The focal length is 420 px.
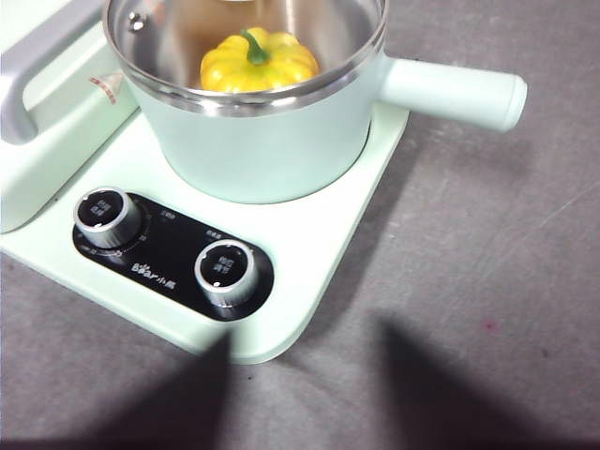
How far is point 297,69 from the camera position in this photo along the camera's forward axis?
0.271 m

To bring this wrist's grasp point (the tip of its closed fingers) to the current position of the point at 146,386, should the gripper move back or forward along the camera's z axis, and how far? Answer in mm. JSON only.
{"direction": "back", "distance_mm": 42}

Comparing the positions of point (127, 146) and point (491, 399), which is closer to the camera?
point (491, 399)

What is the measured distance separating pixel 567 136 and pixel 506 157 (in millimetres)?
63

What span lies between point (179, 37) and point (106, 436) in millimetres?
265

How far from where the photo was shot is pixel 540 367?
27.6cm

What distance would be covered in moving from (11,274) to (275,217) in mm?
208

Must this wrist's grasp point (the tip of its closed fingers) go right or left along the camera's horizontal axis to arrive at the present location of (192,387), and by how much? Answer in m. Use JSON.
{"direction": "left", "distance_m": 0.028}

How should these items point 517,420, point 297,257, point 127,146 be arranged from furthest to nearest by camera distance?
point 127,146 → point 297,257 → point 517,420

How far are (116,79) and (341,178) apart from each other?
0.171 m

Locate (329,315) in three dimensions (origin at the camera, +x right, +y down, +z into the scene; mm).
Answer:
(15, 65, 297)

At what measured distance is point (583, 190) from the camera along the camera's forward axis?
1.138 feet

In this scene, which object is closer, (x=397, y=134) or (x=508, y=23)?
(x=397, y=134)

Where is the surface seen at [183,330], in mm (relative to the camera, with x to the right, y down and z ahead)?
(-69, 59, 235)

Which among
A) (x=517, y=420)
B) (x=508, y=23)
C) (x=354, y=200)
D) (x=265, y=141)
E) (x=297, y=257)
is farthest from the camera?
(x=508, y=23)

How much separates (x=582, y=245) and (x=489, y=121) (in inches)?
5.93

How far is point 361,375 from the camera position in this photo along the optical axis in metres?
0.275

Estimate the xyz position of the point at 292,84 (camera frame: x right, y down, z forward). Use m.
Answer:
(-0.007, -0.066, 0.202)

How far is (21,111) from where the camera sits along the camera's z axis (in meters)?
0.250

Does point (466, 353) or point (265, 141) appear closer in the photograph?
point (265, 141)

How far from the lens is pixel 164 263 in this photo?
0.836 ft

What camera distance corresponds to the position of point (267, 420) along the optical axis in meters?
0.262

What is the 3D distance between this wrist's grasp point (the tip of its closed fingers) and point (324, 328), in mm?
174

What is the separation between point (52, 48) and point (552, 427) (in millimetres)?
299

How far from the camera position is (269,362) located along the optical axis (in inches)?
11.03

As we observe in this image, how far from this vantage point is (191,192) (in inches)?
11.17

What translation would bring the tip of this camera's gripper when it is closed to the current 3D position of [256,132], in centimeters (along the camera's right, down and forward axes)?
(-2.7, -7.7, 9.6)
